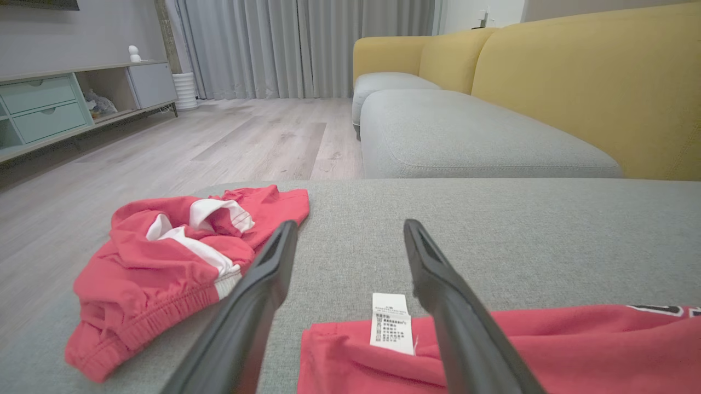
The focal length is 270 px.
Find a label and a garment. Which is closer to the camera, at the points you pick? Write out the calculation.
Label: at (392, 323), depth ≈ 17.8 cm
Garment: at (548, 350), depth ≈ 15.1 cm
Depths: 15.1 < 17.8
Closer: garment
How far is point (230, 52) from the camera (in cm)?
323.8
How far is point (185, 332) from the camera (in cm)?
18.8
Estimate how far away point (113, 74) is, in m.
1.94
